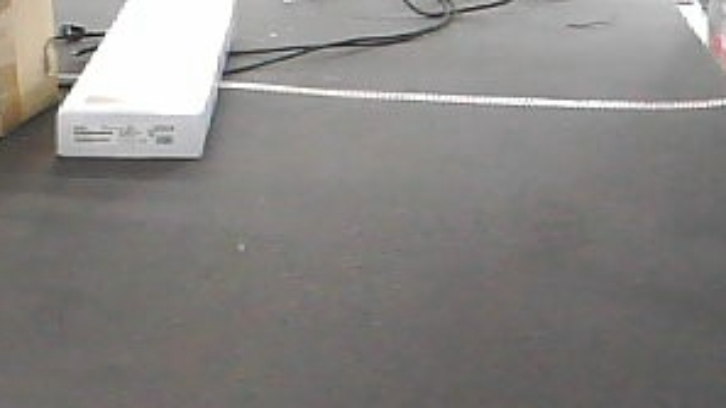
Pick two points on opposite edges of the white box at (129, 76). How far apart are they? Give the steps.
Physical size ≈ 14.3 cm
Opposite edges: (79, 76), (218, 76)
Size in the image = 218 − 79 = 139 px
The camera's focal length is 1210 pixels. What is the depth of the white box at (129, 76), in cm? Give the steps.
Distance = focal length × physical size / size in the image = 1210 × 14.3 / 139 = 124.5 cm
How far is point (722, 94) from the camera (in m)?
1.338
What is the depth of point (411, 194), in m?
1.054
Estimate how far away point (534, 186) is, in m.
1.072
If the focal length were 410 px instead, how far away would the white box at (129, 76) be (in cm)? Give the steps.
Distance = focal length × physical size / size in the image = 410 × 14.3 / 139 = 42.2 cm
